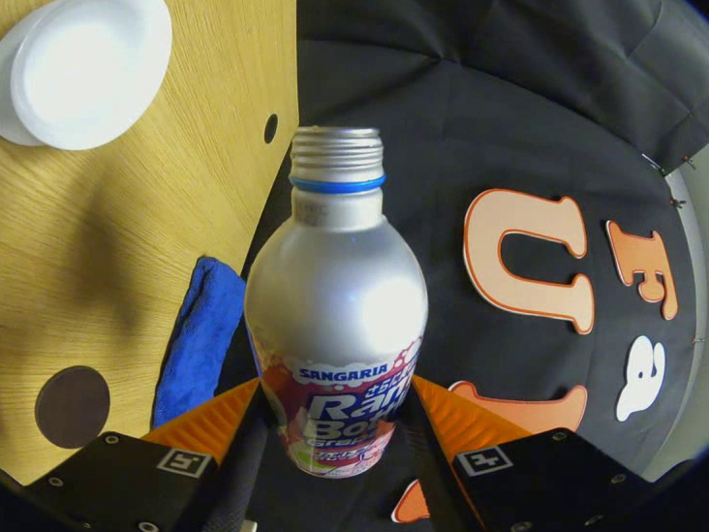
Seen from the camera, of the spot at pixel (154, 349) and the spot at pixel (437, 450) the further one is the spot at pixel (154, 349).
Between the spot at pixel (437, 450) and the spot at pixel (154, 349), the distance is thirty-two centimetres.
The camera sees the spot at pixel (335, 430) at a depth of eleven centimetres.
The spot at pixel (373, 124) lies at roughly sixty-seven centimetres from the camera.
